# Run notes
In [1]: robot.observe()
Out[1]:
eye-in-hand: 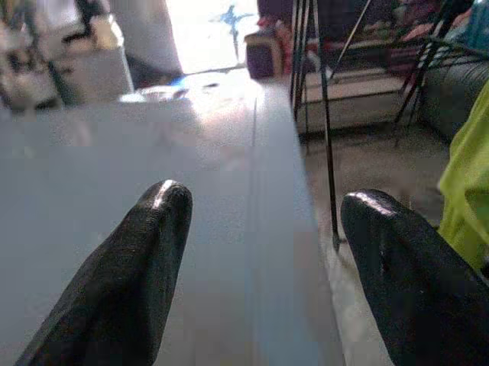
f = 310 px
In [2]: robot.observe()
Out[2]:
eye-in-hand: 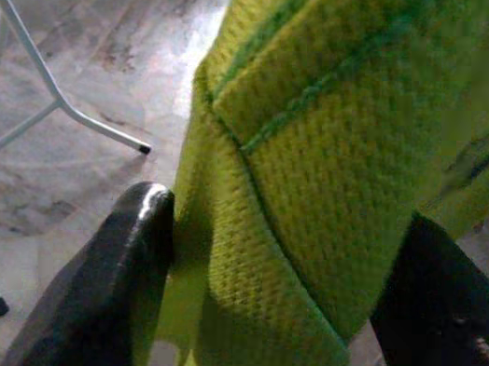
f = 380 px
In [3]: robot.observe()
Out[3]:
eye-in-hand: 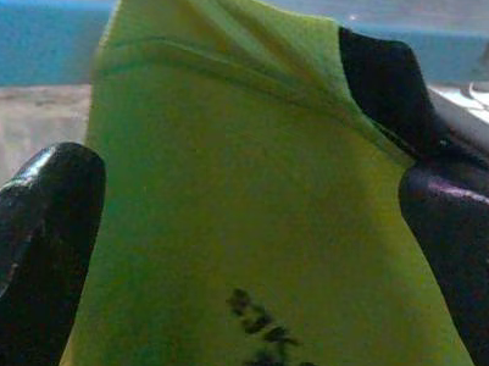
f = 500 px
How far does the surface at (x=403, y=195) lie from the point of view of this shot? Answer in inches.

3.9 inches

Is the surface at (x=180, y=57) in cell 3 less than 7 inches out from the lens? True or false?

True

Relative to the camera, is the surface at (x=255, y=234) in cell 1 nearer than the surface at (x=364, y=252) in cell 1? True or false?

False

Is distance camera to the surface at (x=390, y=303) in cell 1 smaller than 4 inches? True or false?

True

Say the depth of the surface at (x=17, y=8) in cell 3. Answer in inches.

9.2 inches

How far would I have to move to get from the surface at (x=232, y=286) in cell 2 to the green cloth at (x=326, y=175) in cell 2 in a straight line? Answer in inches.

1.0 inches

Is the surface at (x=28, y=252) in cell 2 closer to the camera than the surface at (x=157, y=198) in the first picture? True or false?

False

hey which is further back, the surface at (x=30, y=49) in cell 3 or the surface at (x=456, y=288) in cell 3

The surface at (x=30, y=49) in cell 3

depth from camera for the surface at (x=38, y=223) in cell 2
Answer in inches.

32.6 inches

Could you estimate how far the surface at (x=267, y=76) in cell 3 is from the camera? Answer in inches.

4.3 inches

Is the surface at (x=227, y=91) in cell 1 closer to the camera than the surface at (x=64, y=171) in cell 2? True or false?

True

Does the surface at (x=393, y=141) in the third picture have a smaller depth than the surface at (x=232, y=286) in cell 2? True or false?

False

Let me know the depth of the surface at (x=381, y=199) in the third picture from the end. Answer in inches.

3.3 inches

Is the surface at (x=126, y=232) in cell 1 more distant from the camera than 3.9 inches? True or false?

False

